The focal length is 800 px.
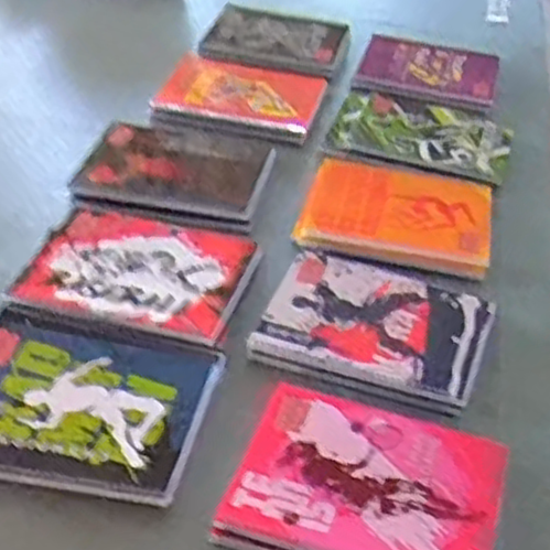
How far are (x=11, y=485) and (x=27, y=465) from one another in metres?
0.018

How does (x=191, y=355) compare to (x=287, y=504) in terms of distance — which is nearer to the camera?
(x=287, y=504)

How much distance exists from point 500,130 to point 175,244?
0.505 m

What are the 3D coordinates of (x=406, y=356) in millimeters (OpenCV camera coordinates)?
(118, 73, 711)

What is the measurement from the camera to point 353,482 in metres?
0.604

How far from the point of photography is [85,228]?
83.2cm

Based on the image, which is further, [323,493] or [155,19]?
[155,19]

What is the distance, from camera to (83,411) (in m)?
0.645

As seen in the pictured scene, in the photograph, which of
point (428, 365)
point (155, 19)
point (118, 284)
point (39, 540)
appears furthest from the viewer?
point (155, 19)

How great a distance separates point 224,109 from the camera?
1042 mm

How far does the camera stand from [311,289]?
2.566 feet

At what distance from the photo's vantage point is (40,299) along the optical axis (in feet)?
2.458

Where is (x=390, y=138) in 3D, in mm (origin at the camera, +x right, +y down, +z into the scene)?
(148, -173, 1028)

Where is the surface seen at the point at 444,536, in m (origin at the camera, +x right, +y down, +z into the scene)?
(0.124, 0.191, 0.566)

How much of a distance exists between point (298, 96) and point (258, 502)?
64.2 centimetres

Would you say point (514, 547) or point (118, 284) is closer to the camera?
point (514, 547)

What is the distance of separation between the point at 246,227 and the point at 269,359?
190 mm

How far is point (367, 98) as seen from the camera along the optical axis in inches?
44.26

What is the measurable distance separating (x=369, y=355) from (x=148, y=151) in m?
0.397

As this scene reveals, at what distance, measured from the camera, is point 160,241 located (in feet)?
2.707

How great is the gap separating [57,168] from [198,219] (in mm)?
190

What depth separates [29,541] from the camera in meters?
0.567

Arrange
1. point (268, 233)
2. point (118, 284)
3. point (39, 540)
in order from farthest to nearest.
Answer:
point (268, 233) → point (118, 284) → point (39, 540)
